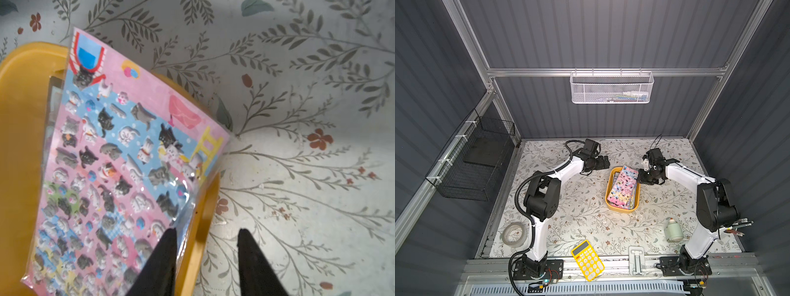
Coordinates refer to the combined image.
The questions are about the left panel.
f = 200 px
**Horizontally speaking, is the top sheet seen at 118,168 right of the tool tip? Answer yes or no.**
no

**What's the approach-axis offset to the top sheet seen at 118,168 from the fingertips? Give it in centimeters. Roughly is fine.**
That'd be 3 cm.

